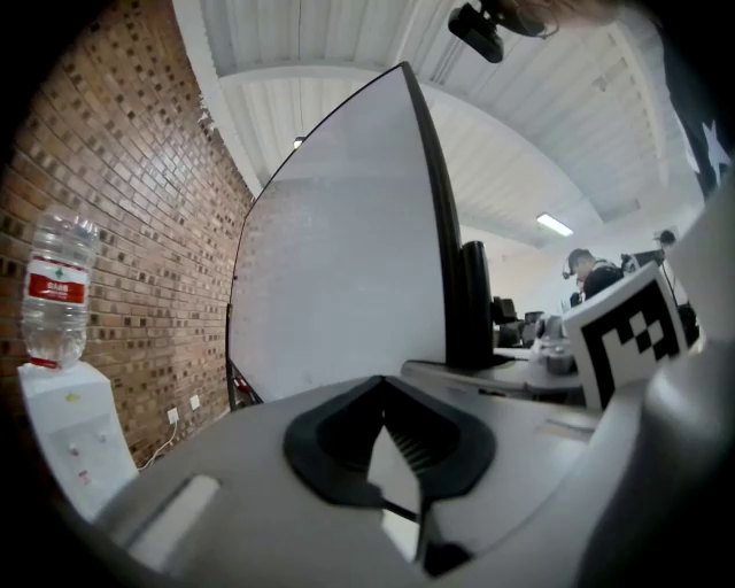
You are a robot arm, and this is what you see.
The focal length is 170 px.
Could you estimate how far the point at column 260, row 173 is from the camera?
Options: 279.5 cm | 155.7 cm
155.7 cm

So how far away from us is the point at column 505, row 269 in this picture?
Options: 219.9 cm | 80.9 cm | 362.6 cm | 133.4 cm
362.6 cm

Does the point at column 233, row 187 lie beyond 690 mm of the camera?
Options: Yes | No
Yes

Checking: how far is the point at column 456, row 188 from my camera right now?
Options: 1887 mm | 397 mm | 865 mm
1887 mm

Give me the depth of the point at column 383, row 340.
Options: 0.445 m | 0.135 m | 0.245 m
0.135 m

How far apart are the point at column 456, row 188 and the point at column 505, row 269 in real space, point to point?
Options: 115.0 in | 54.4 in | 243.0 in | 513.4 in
115.0 in

